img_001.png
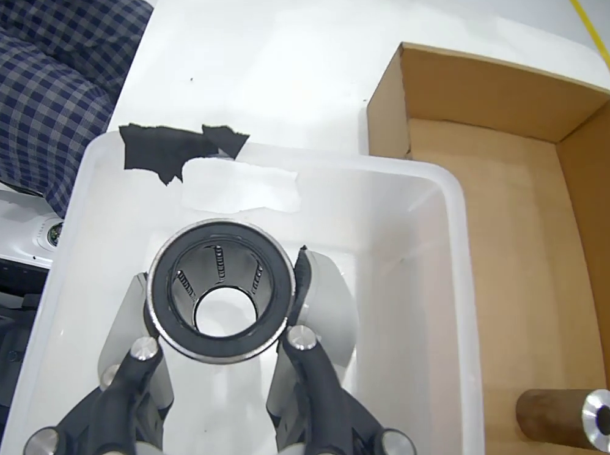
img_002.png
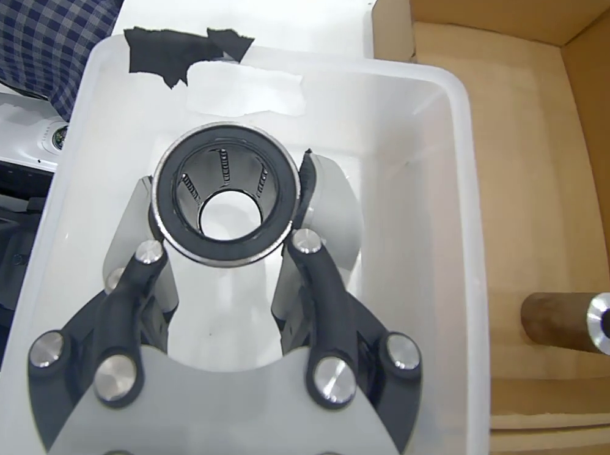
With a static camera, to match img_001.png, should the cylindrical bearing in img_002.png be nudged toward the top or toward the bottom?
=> Toward the bottom
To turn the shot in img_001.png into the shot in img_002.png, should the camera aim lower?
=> Yes
